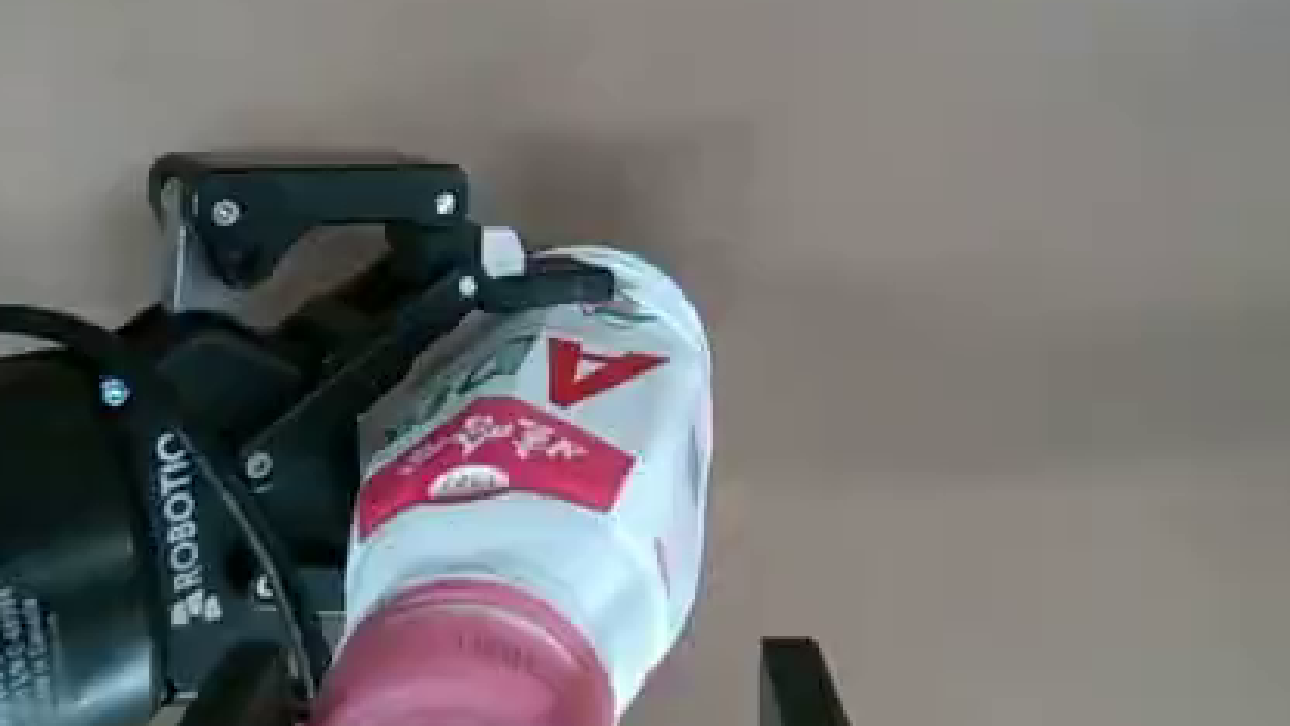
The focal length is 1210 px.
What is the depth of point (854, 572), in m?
0.349
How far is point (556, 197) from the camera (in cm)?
33.5
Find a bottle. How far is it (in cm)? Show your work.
Pixel: (528, 513)
Endpoints: (347, 559), (682, 625)
Apparent span = √((682 − 347)² + (625 − 559)²) = 341 px
True span ≈ 5.6 cm
Depth = focal length × true span ÷ apparent span = 1210 × 5.6 ÷ 341 = 19.9 cm
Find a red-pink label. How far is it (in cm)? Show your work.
Pixel: (503, 445)
Endpoints: (373, 474), (611, 447)
Apparent span = √((611 − 373)² + (474 − 447)²) = 240 px
True span ≈ 4.1 cm
Depth = focal length × true span ÷ apparent span = 1210 × 4.1 ÷ 240 = 20.7 cm
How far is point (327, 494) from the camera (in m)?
0.238
